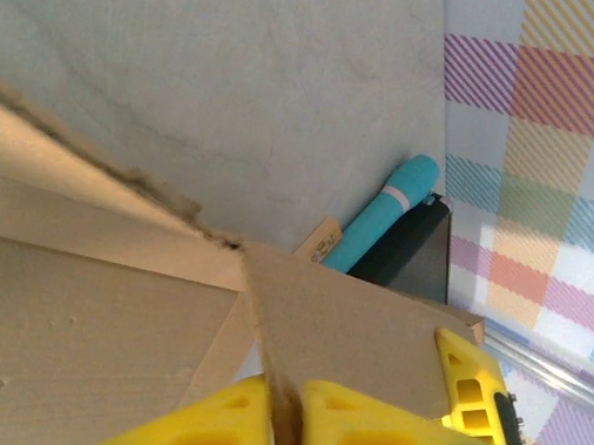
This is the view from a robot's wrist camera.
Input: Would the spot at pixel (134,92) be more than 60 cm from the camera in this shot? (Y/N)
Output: N.
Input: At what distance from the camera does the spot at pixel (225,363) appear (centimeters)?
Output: 45.2
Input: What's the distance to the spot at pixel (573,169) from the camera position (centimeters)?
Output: 51.6
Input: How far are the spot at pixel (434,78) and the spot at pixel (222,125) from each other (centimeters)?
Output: 29.8
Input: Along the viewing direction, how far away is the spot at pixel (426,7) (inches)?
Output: 17.8
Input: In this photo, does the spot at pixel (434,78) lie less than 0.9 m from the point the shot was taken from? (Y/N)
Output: Y.
